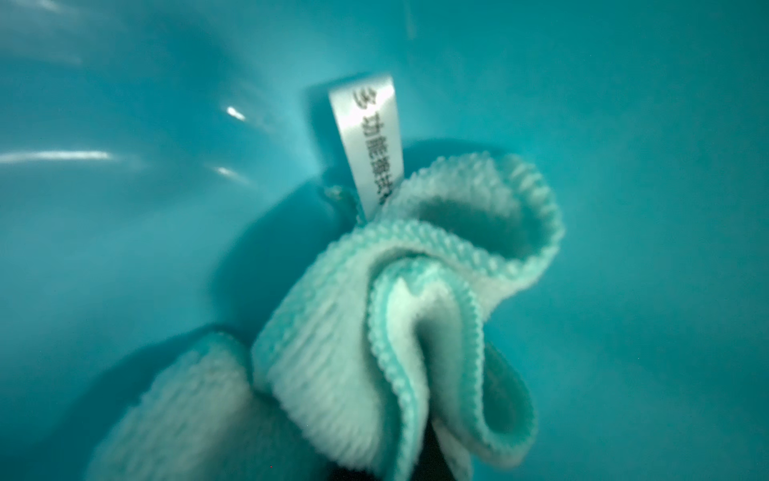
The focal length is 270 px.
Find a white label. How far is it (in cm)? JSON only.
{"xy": [364, 106], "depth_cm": 6.0}
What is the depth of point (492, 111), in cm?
6.1
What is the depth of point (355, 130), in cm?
6.1
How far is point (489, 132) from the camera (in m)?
0.064
